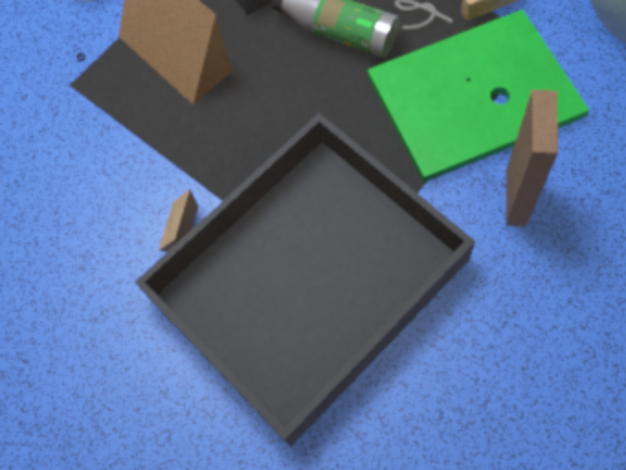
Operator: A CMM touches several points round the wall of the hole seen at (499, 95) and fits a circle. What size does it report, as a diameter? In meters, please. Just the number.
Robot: 0.022
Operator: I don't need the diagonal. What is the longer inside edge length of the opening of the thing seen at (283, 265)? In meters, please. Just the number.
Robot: 0.249
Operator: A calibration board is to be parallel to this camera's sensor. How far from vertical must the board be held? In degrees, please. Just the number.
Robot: 68
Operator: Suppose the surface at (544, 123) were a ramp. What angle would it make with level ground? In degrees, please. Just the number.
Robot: 0
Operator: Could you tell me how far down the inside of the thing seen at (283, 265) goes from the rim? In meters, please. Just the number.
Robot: 0.047
